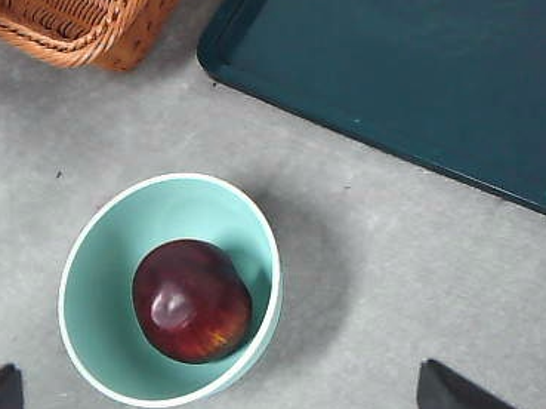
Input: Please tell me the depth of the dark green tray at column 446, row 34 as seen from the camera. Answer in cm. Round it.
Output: The camera is 40 centimeters from the dark green tray at column 446, row 34.
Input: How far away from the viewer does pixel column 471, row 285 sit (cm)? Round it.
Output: Close to 34 centimeters.
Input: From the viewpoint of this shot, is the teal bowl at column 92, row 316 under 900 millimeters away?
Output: Yep
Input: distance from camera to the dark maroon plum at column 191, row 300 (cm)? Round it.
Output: Maybe 32 centimeters.
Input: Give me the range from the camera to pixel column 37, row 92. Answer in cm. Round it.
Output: It's 48 centimeters away.
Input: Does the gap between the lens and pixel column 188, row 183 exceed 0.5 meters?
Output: Nope
